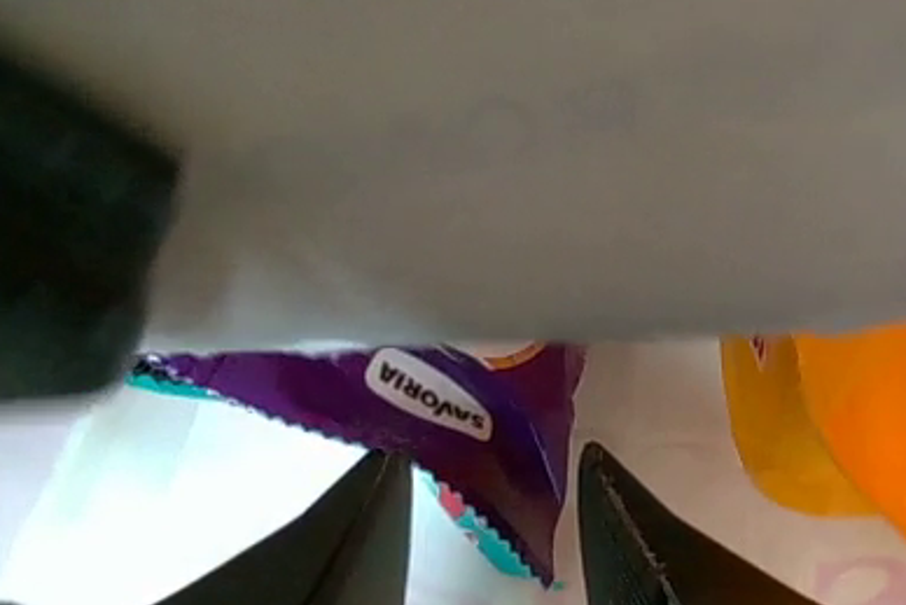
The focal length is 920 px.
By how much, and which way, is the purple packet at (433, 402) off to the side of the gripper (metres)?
0.008 m to the left
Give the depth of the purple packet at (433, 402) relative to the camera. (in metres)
roughly 0.134 m
